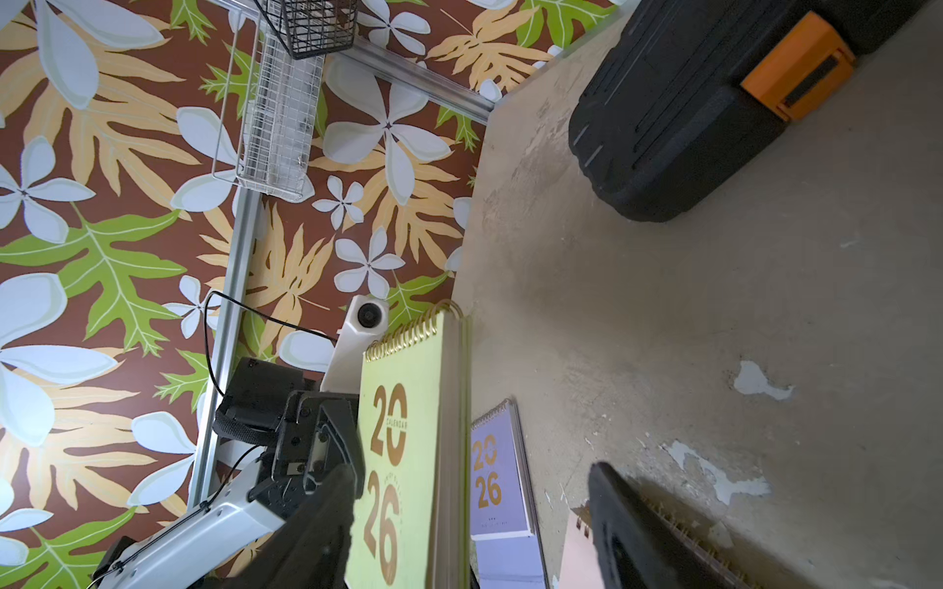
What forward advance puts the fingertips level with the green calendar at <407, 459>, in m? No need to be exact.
0.03 m
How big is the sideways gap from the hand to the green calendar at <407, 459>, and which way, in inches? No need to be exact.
left: 1 in
